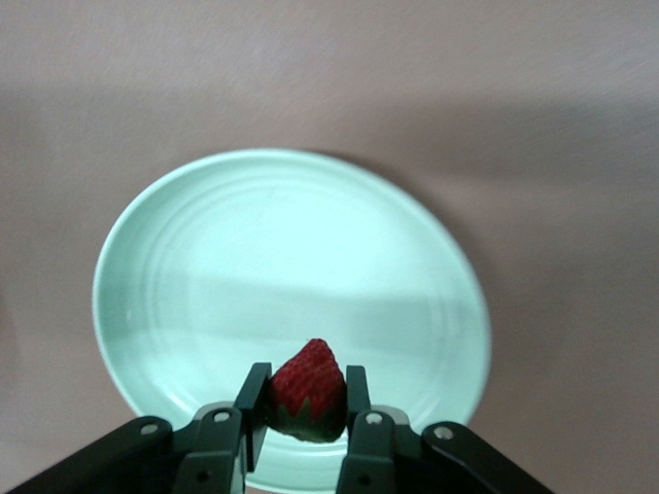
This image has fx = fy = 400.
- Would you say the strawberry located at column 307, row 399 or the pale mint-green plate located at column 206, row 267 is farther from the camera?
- The pale mint-green plate.
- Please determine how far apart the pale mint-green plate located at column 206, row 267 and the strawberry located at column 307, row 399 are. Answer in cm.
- ~10.7 centimeters.
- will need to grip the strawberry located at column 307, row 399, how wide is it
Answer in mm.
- ~27 millimeters.
